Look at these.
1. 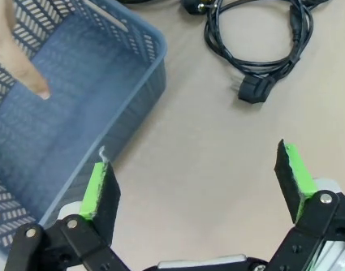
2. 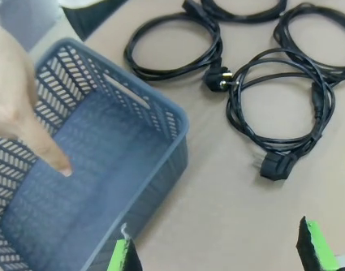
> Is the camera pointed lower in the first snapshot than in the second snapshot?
yes
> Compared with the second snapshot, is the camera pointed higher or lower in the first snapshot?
lower
